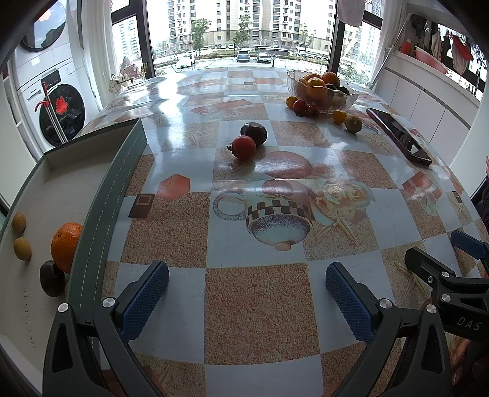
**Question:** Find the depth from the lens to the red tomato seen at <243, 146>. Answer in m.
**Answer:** I'd estimate 0.163 m.

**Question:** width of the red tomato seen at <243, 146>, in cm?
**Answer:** Approximately 2.3 cm.

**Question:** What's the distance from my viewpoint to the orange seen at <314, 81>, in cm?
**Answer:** Its depth is about 22.2 cm.

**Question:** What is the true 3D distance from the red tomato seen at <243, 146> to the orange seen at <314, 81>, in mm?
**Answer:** Around 180 mm.

